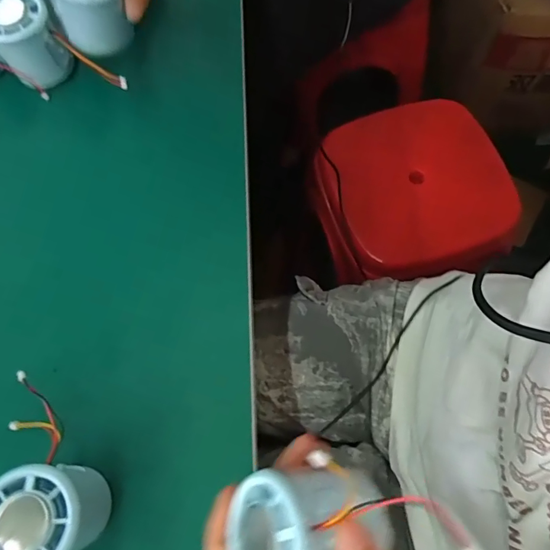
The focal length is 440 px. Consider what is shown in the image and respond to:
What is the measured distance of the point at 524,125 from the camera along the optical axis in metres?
1.123

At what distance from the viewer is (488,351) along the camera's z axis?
36.9cm

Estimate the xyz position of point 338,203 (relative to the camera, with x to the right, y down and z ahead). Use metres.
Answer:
(0.097, -0.108, 0.654)

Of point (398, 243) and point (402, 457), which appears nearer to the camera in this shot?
point (402, 457)

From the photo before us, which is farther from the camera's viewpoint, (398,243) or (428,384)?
(398,243)

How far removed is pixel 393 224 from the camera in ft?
2.113

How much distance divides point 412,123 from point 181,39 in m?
0.393

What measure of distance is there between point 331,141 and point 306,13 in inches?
9.80

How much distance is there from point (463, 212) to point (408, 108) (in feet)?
0.653

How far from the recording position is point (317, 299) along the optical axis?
0.498 m

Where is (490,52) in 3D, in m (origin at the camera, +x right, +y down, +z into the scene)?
(0.475, -0.487, 0.933)

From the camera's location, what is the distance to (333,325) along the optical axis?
1.559ft

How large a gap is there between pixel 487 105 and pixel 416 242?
664mm

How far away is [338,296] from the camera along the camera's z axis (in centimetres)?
50.6

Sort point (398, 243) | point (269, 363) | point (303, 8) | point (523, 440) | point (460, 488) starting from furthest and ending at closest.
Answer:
1. point (303, 8)
2. point (398, 243)
3. point (269, 363)
4. point (460, 488)
5. point (523, 440)

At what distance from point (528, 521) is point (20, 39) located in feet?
1.772

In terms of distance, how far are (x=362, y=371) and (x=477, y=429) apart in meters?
0.134

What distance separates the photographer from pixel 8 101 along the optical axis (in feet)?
1.401

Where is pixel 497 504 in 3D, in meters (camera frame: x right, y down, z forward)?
(0.173, 0.177, 0.330)

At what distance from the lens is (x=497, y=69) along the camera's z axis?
38.16 inches

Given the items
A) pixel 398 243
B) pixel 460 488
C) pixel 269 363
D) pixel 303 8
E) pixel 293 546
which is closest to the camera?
pixel 293 546

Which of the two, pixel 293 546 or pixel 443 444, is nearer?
pixel 293 546

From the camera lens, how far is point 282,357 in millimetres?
462
